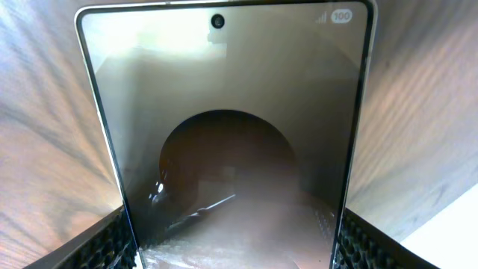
Are my fingertips within 10 cm of the phone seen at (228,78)? (Y/N) -> Y
